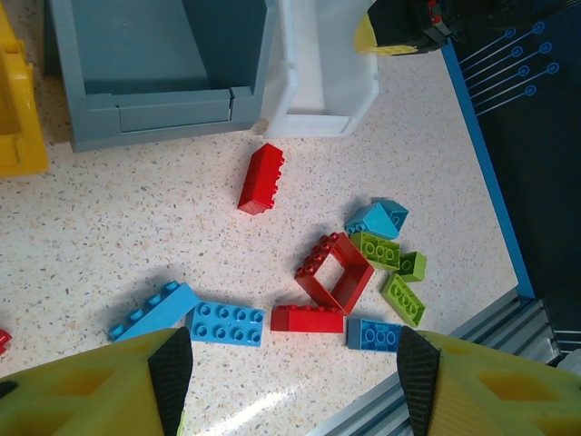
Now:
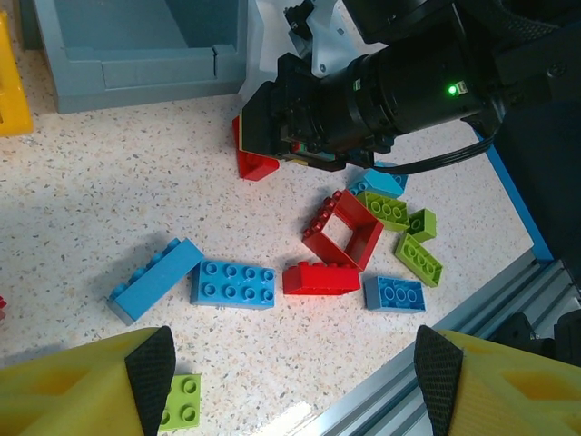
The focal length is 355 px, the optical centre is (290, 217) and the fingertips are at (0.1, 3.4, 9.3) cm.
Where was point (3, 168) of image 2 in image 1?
[16, 200]
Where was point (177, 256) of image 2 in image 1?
[174, 302]
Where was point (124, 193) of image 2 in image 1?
[130, 226]
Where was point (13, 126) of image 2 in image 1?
[29, 167]
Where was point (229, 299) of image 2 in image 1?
[218, 339]
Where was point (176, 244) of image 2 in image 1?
[174, 289]
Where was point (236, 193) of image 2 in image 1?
[237, 228]
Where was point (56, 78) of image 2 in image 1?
[75, 125]
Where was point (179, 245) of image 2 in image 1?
[176, 290]
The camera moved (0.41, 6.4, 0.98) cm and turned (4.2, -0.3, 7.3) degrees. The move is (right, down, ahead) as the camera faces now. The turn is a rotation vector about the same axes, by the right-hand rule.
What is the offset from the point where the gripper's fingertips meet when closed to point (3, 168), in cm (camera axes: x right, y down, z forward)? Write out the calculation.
In image 1: (16, 200)
Lens distortion: small
Without the rotation = (16, 200) rotated by (-4.2, 0.3, -7.3) degrees = (20, 261)
Parallax in y = 261 - 168 = 93 px
Pixels from centre = 261 - 217 = 44 px
Depth = (focal length * move down - pixels from centre * move ahead) / parallax = (355 * 6.4 - 44 * 0.98) / 93 = (2272 - 43.12) / 93 = 2228.88 / 93 = 24.0 cm
Right of the camera: about -19.7 cm
Down from the camera: about -3.4 cm
From the fingertips = (right, down, depth) - fingertips = (-19.7, -3.4, 24.0) - (0.1, 3.4, 9.3) = (-19.8, -6.8, 14.7) cm
Between the fingers? no
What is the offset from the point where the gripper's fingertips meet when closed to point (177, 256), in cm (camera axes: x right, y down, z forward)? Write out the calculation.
In image 1: (174, 302)
Lens distortion: small
Without the rotation = (174, 302) rotated by (-4.2, 0.3, -7.3) degrees = (187, 344)
Parallax in y = 344 - 256 = 88 px
Pixels from centre = 344 - 217 = 127 px
Depth = (focal length * move down - pixels from centre * move ahead) / parallax = (355 * 6.4 - 127 * 0.98) / 88 = (2272 - 124.46) / 88 = 2147.54 / 88 = 24.4 cm
Right of the camera = (x - centre x) * depth / focal length = (177 - 290) * 24.4 / 355 = -7.8 cm
Down from the camera = (y - centre y) * depth / focal length = (256 - 217) * 24.4 / 355 = 2.7 cm
From the fingertips = (right, down, depth) - fingertips = (-7.8, 2.7, 24.4) - (0.1, 3.4, 9.3) = (-7.9, -0.7, 15.1) cm
Between the fingers? no
